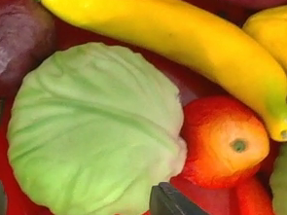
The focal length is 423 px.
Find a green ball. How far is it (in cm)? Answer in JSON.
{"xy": [95, 129], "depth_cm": 20.4}
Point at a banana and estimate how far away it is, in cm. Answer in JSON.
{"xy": [168, 24], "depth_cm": 25.6}
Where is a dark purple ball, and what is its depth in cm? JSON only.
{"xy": [11, 39], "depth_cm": 23.9}
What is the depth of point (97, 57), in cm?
21.6
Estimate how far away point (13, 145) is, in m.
0.224
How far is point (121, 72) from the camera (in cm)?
21.2
